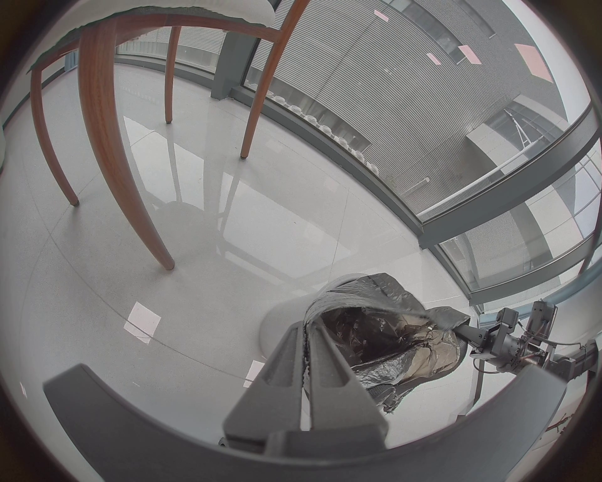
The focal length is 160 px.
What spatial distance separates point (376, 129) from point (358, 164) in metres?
0.206

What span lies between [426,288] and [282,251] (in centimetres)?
90.9

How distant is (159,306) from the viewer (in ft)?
0.832

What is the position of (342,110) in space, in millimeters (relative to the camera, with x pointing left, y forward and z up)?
(-171, 563, 550)

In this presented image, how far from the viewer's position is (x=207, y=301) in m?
0.306

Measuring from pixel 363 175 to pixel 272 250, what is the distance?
2.060 ft

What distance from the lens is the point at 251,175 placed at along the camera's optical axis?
1.505 ft

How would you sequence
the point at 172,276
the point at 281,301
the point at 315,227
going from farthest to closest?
the point at 315,227
the point at 281,301
the point at 172,276

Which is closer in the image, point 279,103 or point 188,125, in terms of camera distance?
point 188,125

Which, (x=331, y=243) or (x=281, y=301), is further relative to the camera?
(x=331, y=243)

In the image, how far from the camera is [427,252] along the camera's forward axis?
969 mm

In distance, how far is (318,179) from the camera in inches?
23.85

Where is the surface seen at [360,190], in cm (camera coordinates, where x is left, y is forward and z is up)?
(-28.8, 75.0, 25.1)

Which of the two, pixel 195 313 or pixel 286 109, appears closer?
pixel 195 313

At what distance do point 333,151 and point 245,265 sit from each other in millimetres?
643

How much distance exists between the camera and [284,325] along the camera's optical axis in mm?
356

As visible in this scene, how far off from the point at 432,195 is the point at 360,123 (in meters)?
0.520

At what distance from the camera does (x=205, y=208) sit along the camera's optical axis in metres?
0.363

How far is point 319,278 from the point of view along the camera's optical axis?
0.461 metres

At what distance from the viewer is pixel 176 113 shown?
0.387 metres

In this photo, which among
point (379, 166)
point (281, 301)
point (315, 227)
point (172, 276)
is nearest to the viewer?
point (172, 276)

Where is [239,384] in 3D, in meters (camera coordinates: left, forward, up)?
(0.137, 0.271, -0.314)

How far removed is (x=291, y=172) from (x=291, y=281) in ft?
1.219
